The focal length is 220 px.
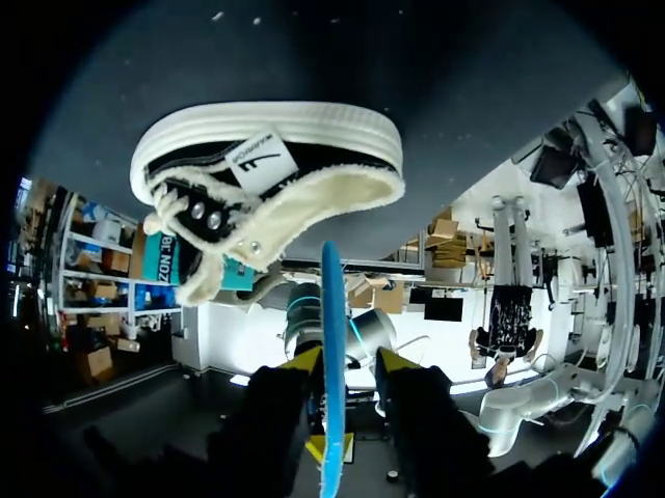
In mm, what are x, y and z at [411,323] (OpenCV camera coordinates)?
(1027, 911, 3243)

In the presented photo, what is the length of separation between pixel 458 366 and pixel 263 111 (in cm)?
405.2

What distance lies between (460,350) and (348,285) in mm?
2718

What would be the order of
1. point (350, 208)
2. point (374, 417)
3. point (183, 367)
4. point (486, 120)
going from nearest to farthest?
1. point (486, 120)
2. point (350, 208)
3. point (374, 417)
4. point (183, 367)

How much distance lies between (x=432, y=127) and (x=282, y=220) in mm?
144

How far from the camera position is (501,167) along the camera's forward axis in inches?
43.63

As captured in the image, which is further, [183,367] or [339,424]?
[183,367]

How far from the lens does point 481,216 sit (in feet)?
6.53

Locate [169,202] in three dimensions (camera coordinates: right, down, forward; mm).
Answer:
(-128, -45, 115)

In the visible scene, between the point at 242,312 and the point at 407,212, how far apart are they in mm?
3778

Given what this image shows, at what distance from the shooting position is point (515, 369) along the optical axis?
3.08m

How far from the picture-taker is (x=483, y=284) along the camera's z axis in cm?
257.5

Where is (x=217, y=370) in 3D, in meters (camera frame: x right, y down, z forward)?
(-2.485, 2.038, 3.306)

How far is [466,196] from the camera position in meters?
1.63

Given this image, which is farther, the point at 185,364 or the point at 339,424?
the point at 185,364

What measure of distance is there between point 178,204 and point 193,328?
4.37 meters

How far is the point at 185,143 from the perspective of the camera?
0.338ft

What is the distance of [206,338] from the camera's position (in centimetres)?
340.9

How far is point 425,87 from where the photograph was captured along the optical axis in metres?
0.09

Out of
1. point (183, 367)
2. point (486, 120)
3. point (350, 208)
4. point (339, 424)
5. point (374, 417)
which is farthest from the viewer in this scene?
point (183, 367)

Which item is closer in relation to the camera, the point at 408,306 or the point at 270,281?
the point at 270,281

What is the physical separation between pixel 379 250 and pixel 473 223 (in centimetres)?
222.4

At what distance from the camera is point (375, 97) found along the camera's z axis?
10.6 centimetres
